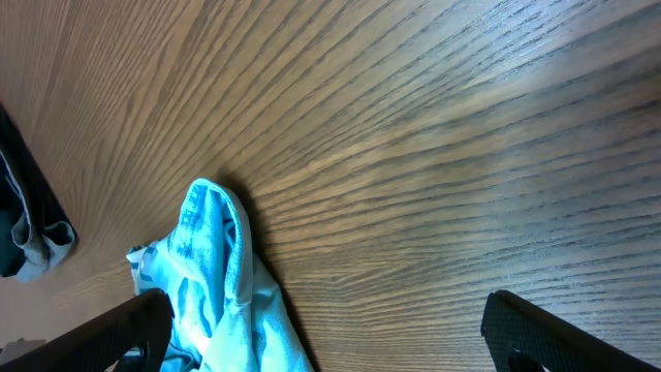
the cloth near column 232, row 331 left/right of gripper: left
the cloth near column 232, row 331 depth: 9 inches
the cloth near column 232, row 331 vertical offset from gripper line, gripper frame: down by 5 inches
